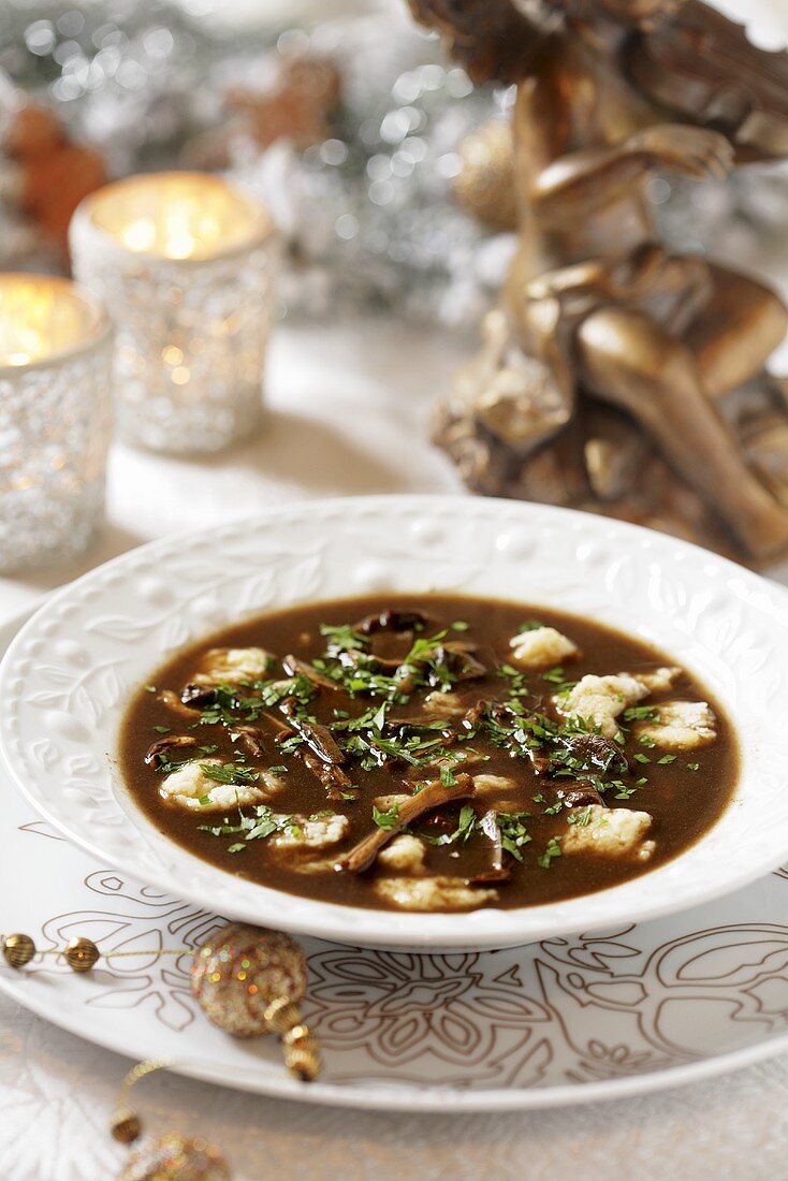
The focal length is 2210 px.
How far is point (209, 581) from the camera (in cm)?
61.7
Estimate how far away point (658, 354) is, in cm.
69.3
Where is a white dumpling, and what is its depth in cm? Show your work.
Pixel: (609, 833)
Endpoints: (566, 830), (654, 842)
Apparent span = √((654 - 566)² + (842 - 830)²) = 89 px
Physical span ≈ 2.0 cm
Depth = focal length × physical span / apparent span = 2210 × 2.0 / 89 = 49.7 cm
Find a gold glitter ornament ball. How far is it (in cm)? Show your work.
Pixel: (246, 977)
Endpoints: (200, 1006), (295, 943)
Apparent span = √((295 - 200)² + (1006 - 943)²) = 114 px
Physical span ≈ 2.5 cm
Depth = focal length × physical span / apparent span = 2210 × 2.5 / 114 = 48.5 cm
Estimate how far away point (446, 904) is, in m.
0.488
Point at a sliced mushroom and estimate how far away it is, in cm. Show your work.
Pixel: (406, 818)
Endpoints: (338, 869), (468, 775)
Apparent span = √((468 - 338)² + (869 - 775)²) = 160 px
Physical span ≈ 3.7 cm
Depth = focal length × physical span / apparent span = 2210 × 3.7 / 160 = 51.1 cm
